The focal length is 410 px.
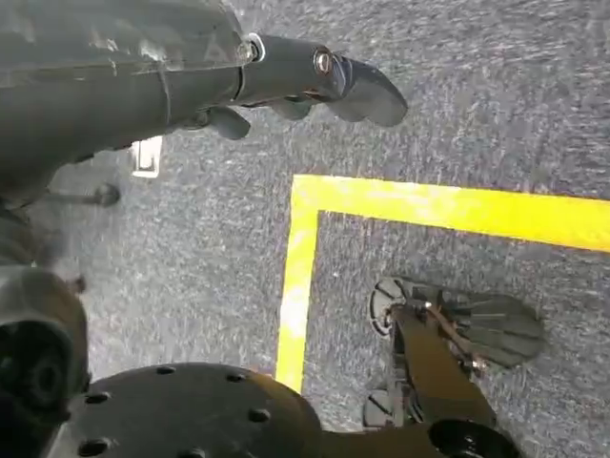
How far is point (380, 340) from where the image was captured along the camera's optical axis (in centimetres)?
68.1

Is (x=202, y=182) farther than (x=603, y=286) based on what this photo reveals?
Yes

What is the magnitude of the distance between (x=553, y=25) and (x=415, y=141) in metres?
0.226

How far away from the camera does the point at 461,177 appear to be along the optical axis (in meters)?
0.597

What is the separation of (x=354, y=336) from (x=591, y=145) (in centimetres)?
44.5

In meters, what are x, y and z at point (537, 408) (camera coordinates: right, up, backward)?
(0.314, -0.243, -0.548)

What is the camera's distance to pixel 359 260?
696 mm

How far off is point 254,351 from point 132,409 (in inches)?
28.20

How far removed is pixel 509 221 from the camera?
0.562 meters

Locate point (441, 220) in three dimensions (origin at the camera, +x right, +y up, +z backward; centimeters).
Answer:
(20.5, 1.2, -61.5)

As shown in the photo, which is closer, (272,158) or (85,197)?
(272,158)

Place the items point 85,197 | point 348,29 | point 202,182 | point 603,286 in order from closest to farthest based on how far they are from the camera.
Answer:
point 603,286, point 348,29, point 202,182, point 85,197

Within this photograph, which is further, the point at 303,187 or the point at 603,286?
the point at 303,187

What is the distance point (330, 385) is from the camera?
2.423 ft

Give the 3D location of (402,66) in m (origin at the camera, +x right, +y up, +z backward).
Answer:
(0.153, 0.256, -0.643)

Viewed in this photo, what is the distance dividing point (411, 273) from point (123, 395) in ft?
1.766

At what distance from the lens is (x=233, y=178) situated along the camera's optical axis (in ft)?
2.824

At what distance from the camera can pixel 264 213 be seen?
0.817m

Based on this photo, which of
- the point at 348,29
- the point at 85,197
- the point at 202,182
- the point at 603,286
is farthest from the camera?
the point at 85,197

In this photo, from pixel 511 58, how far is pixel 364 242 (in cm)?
34.1

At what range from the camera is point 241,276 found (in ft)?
2.811

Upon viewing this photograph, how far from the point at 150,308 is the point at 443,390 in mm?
898

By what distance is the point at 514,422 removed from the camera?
565 mm
